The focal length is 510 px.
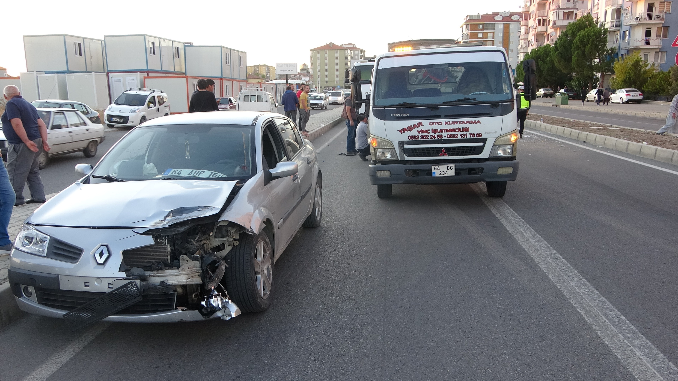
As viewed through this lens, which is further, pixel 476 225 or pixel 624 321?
pixel 476 225

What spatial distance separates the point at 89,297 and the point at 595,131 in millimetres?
18185

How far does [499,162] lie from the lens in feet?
22.9

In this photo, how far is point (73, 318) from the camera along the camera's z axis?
10.6ft

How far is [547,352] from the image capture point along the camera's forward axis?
3.21 m

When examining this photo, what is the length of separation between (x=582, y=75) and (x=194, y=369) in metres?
72.4

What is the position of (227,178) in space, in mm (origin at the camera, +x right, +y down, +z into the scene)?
(-913, -97, 4188)

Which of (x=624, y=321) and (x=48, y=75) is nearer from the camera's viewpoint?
(x=624, y=321)

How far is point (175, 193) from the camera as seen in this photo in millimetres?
3736

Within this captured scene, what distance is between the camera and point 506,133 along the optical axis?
22.8 feet

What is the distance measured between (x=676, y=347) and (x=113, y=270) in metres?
3.57

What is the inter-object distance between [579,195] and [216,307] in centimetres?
653

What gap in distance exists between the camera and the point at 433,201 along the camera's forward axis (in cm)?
778

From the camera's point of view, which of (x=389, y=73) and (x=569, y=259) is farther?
(x=389, y=73)

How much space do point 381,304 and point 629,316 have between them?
1781 millimetres

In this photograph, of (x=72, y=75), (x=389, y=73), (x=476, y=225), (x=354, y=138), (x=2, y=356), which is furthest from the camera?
(x=72, y=75)

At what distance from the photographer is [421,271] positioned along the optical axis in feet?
15.5

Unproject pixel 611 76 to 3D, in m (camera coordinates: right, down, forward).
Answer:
(35.20, -14.70, 66.06)

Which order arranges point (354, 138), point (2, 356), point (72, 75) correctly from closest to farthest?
point (2, 356), point (354, 138), point (72, 75)

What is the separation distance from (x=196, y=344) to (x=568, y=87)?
8309 centimetres

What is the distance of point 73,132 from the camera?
12516 millimetres

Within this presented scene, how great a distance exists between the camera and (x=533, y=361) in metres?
3.09

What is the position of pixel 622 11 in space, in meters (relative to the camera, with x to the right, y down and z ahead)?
(38.45, -24.31, 69.56)
